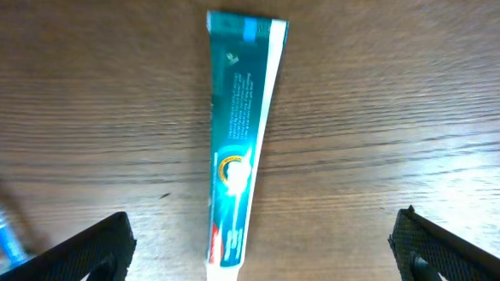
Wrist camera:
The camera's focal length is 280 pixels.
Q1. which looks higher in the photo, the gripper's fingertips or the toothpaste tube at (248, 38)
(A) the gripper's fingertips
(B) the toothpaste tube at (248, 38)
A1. B

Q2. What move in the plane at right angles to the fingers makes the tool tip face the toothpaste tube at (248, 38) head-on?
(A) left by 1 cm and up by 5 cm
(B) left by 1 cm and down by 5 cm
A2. A

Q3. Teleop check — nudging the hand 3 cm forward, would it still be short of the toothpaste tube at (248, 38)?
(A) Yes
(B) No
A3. A

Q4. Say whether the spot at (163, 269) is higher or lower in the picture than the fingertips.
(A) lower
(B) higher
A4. A

